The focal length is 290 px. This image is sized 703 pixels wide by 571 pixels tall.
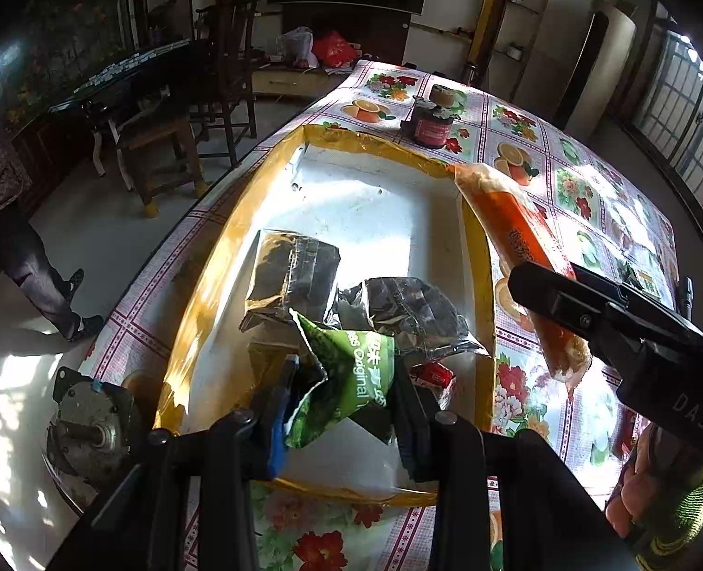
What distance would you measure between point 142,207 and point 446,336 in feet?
5.331

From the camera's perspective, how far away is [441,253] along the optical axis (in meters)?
0.248

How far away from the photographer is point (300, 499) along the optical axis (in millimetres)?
134

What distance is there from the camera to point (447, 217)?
273mm

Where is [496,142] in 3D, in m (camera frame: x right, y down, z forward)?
(0.233, -0.229, 0.374)

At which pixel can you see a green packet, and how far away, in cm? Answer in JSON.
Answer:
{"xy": [350, 381], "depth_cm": 8.5}

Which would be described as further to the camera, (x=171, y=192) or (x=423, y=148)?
(x=171, y=192)

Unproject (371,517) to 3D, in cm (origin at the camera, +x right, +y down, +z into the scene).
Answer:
(1.4, 14.2, 13.2)

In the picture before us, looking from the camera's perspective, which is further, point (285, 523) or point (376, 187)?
point (376, 187)

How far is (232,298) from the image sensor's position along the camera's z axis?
0.617 ft

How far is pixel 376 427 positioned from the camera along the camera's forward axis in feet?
0.353

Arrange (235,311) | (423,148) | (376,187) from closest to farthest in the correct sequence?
1. (235,311)
2. (376,187)
3. (423,148)

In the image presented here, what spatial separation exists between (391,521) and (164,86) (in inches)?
76.14

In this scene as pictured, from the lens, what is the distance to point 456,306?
0.219 metres

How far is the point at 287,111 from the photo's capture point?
179.5 centimetres

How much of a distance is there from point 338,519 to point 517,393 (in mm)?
160

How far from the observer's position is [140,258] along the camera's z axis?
3.404 ft

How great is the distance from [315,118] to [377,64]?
272mm
